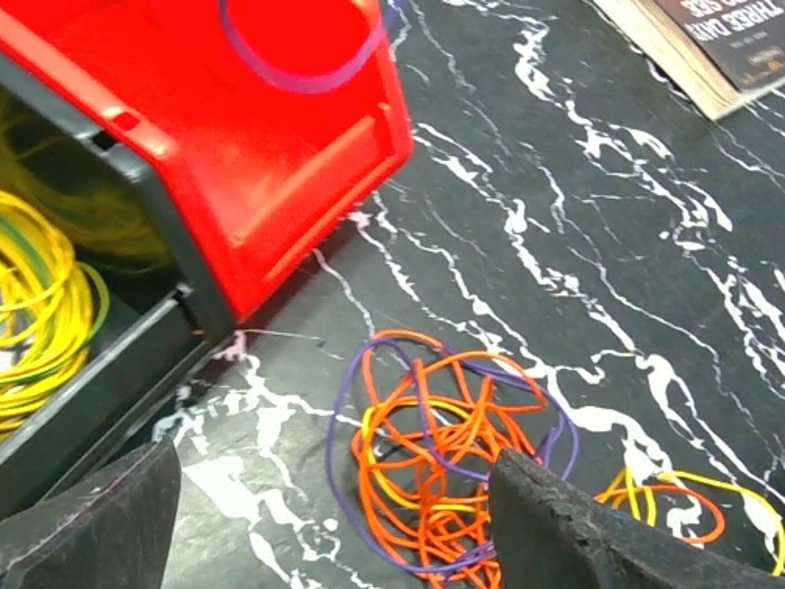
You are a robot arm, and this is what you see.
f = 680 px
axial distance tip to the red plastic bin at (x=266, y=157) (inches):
7.7
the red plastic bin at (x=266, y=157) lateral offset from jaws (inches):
left: 1.2
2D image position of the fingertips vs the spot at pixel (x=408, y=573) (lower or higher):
higher
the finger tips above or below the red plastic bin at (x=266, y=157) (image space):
below
